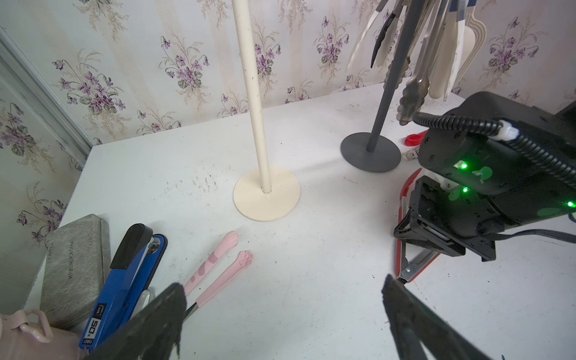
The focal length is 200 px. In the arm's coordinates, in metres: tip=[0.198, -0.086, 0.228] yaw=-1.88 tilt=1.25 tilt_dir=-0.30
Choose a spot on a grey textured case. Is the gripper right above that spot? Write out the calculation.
Grey textured case: pixel (79, 243)
Where the gripper would land: (291, 353)
Gap right in the picture ≈ -0.338 m
Gap up in the picture ≈ 0.128 m
Picture right, in the arm's axes = (cos(yaw), sin(yaw)) = (cos(-1.88), sin(-1.88)) = (-0.304, -0.953)
Picture up, in the arm's axes = (-sin(yaw), cos(yaw)) = (0.953, -0.304)
Move = gap right * picture right + gap up * picture up = -0.338 * (-0.304, -0.953) + 0.128 * (0.953, -0.304) = (0.225, 0.283) m
New position = tip + move = (0.198, -0.086) + (0.225, 0.283) = (0.423, 0.197) m
Length of the move = sqrt(0.225^2 + 0.283^2) = 0.362 m
Lined up (within 0.02 m)? 0.362 >= 0.02, so no
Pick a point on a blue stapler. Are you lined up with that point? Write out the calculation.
Blue stapler: pixel (141, 249)
Where the gripper would land: (291, 353)
Gap right in the picture ≈ -0.225 m
Gap up in the picture ≈ 0.113 m
Picture right, in the arm's axes = (cos(yaw), sin(yaw)) = (cos(-1.88), sin(-1.88)) = (-0.304, -0.953)
Picture up, in the arm's axes = (-sin(yaw), cos(yaw)) = (0.953, -0.304)
Move = gap right * picture right + gap up * picture up = -0.225 * (-0.304, -0.953) + 0.113 * (0.953, -0.304) = (0.176, 0.180) m
New position = tip + move = (0.198, -0.086) + (0.176, 0.180) = (0.374, 0.094) m
Length of the move = sqrt(0.176^2 + 0.180^2) = 0.252 m
Lined up (within 0.02 m)? 0.252 >= 0.02, so no
